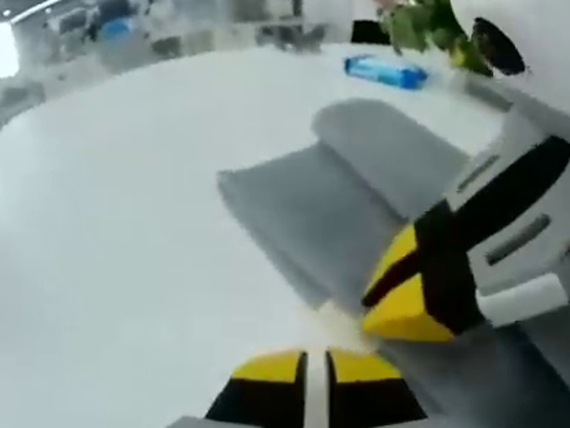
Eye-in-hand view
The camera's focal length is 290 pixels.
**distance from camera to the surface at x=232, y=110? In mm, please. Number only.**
398

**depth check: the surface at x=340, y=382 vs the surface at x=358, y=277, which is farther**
surface at x=358, y=277

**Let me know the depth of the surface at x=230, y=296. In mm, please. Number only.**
166

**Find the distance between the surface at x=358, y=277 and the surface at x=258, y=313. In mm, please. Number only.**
63

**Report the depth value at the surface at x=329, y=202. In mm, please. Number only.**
218

